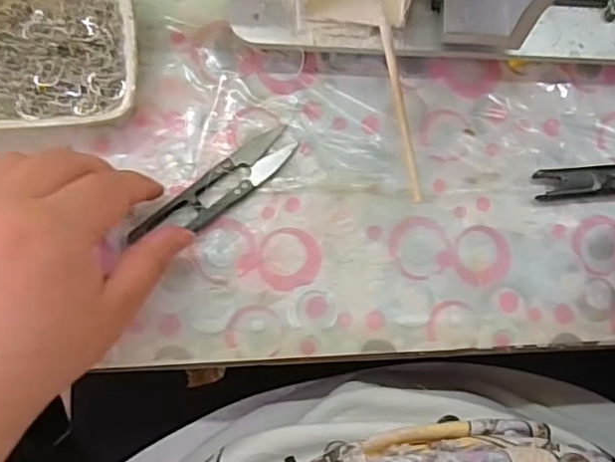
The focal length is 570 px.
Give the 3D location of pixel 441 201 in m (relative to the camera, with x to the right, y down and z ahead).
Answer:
(0.077, -0.017, 0.319)

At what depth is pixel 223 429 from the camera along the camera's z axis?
363 mm

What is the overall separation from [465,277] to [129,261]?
171 millimetres

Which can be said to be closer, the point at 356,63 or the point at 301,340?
the point at 301,340

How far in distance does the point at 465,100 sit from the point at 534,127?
4.4 centimetres

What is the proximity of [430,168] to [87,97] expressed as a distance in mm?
184

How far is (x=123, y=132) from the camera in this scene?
330mm

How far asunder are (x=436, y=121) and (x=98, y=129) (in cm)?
18.3

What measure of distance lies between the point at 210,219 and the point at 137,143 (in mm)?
56

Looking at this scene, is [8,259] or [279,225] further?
[279,225]

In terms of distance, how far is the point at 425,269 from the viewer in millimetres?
312

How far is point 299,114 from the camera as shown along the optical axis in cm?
33.2

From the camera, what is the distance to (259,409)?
367 millimetres

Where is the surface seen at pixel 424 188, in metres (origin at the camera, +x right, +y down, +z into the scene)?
(0.068, -0.024, 0.321)

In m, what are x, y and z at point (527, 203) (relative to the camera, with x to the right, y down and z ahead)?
(0.128, -0.016, 0.318)

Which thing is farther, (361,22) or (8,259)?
(361,22)

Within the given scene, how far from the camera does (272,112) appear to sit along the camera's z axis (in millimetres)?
332

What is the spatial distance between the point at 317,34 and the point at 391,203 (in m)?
0.097

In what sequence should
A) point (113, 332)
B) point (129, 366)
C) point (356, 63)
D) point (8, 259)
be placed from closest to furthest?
point (8, 259) < point (113, 332) < point (129, 366) < point (356, 63)

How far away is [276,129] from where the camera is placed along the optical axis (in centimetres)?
33.1

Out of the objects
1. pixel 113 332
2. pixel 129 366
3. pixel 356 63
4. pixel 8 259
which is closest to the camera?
pixel 8 259

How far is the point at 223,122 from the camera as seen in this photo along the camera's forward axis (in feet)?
1.089

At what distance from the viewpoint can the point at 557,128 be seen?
324 millimetres
